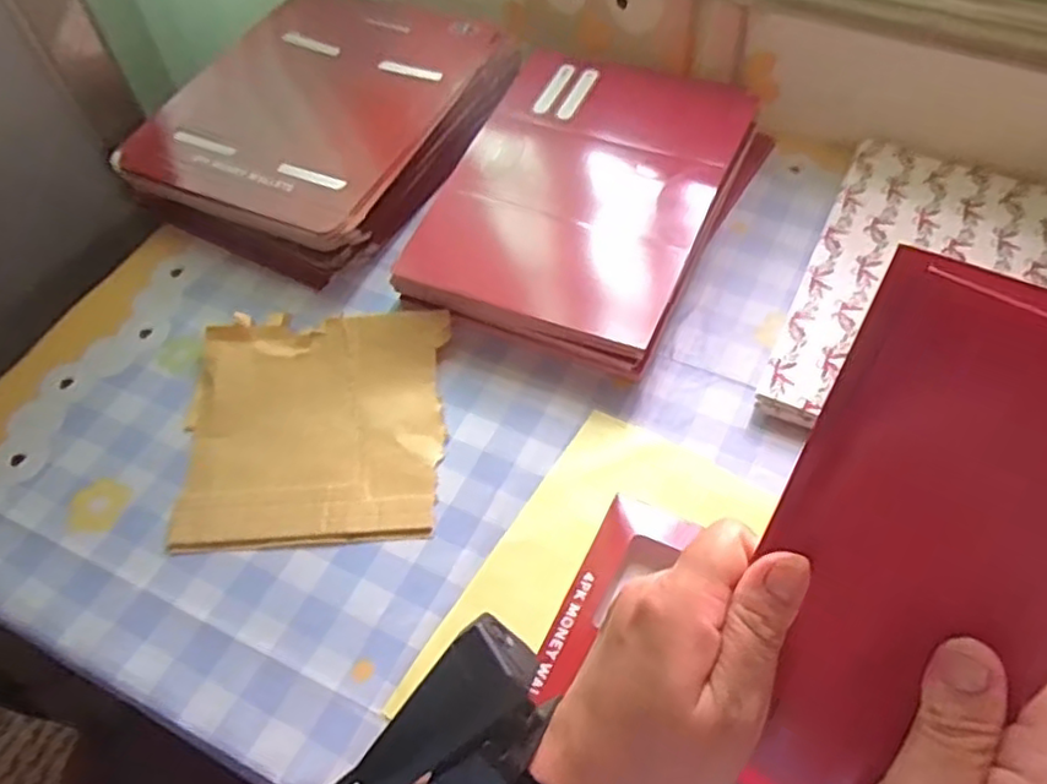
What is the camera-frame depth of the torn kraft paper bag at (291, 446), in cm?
46.4
